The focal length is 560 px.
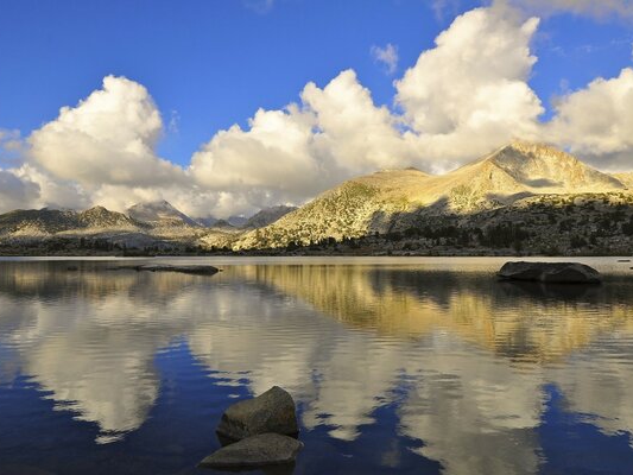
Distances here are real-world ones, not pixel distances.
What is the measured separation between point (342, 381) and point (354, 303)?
123ft

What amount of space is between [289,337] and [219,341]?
497cm

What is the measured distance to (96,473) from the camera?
16.3 m

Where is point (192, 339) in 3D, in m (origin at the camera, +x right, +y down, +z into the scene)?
(-8.78, 7.23, 39.80)

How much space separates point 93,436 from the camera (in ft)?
64.2

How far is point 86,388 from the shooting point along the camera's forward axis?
2618cm

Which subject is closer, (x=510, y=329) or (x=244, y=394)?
(x=244, y=394)

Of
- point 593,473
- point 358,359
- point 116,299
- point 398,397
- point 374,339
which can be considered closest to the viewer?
point 593,473

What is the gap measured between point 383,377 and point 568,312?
3425 cm

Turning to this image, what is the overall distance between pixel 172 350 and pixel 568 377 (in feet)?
75.1

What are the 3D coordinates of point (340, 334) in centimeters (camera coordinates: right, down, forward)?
(176, 718, 4136)

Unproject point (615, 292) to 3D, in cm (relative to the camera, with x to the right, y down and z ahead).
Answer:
(4130, 764, 7690)

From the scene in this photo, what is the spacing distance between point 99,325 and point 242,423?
31.3 metres

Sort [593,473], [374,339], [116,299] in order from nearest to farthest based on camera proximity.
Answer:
1. [593,473]
2. [374,339]
3. [116,299]

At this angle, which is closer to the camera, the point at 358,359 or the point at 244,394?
the point at 244,394

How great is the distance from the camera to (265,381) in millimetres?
27308

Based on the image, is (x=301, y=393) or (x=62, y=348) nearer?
(x=301, y=393)

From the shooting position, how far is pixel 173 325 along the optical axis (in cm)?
4641

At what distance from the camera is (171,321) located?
162 ft

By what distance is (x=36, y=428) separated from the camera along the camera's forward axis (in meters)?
20.3

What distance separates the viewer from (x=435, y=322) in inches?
1863

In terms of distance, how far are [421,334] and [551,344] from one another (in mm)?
8960

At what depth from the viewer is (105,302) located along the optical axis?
216 feet
